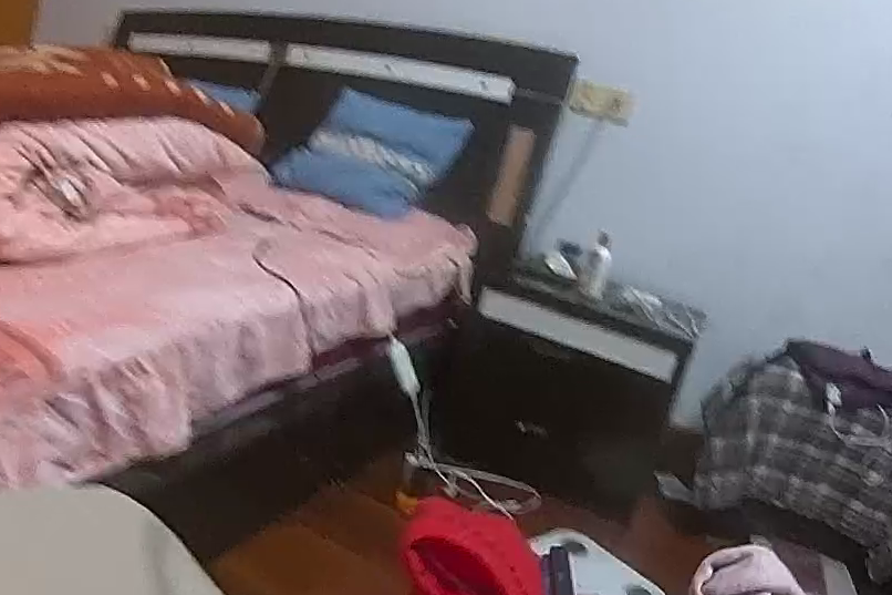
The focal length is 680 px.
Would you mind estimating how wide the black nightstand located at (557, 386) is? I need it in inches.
19.8 inches
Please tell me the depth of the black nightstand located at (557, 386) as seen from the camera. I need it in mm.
1491 millimetres
